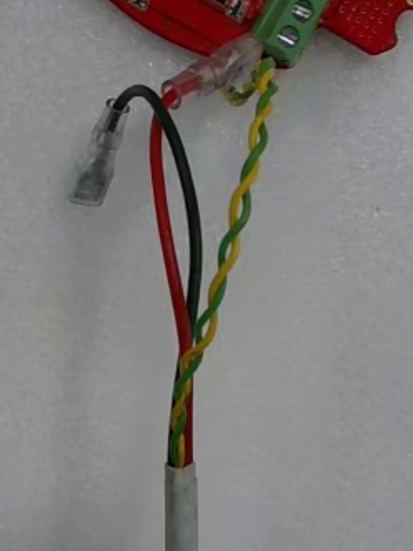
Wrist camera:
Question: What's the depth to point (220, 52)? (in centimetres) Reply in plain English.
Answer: Somewhere near 12.9 cm.

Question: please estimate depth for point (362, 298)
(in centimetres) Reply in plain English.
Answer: Roughly 14.7 cm from the viewpoint.

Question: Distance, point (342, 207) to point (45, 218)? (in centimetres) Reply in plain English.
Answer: Estimated: 6.3 cm.

